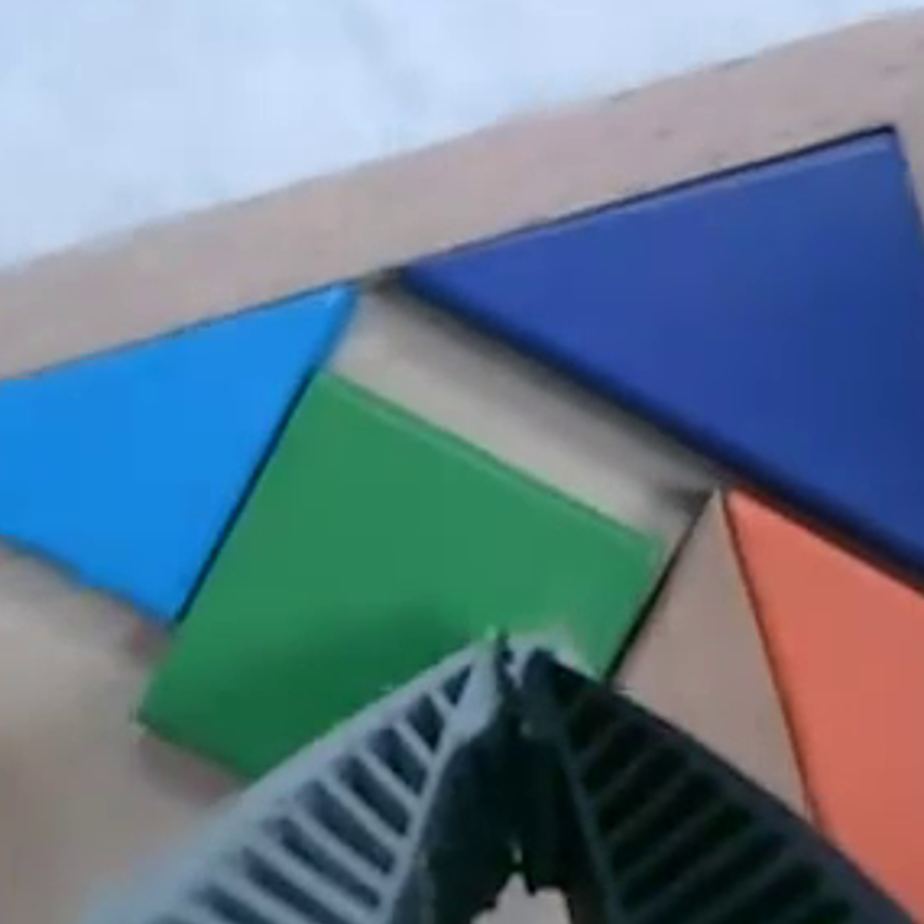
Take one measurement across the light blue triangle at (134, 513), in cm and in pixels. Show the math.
Physical size: about 2.4 cm
Endpoints: (90, 357), (163, 616)
Size in the image = sqrt((163 - 90)^2 + (616 - 357)^2) = 269 px
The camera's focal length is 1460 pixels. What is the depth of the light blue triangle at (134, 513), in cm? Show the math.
Distance from the camera = focal length * physical size / size in the image = 1460 * 2.4 / 269 = 13.0 cm
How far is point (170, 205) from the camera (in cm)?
14.0
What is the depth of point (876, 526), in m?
0.136
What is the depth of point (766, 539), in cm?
13.4
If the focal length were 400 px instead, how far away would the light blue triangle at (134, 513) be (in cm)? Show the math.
Distance from the camera = focal length * physical size / size in the image = 400 * 2.4 / 269 = 3.6 cm
